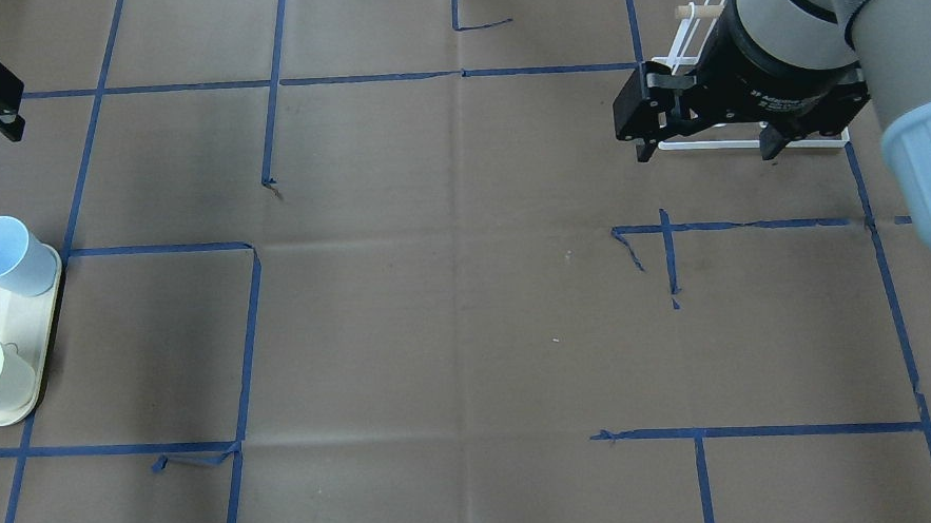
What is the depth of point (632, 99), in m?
0.474
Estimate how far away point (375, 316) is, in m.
0.851
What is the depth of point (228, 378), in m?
0.829
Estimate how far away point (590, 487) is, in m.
0.761
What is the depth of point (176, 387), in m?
0.829
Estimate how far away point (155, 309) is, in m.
0.868
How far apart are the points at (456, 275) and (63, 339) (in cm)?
46.5
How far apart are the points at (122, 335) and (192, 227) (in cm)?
15.2
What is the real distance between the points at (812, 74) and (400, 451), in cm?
55.5
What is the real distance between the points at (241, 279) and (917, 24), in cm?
74.7
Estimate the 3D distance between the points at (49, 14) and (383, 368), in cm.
73.8
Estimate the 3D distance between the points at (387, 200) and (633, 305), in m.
0.318
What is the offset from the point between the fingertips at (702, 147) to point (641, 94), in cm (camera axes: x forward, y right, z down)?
-9.1, -7.0, -2.0
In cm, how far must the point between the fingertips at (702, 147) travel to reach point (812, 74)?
16.1
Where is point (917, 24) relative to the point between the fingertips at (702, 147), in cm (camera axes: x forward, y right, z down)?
-29.4, -3.0, -0.2
